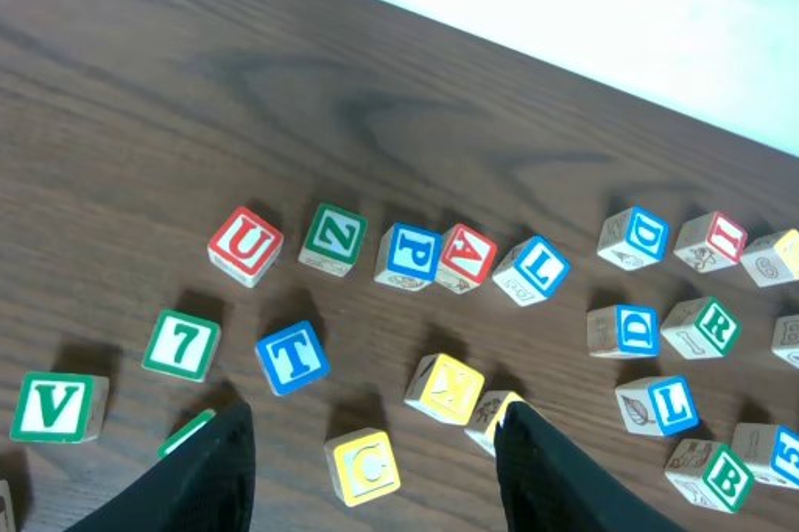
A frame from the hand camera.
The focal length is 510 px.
[request] A puck slides from the yellow block near x=796, y=254 horizontally toward the left border of the image. Will it go over the image's central vertical line?
[reply] yes
[request] Would a gripper entering from the right border of the photo reach the yellow block near x=796, y=254 sooner than one entering from the left border?
[reply] yes
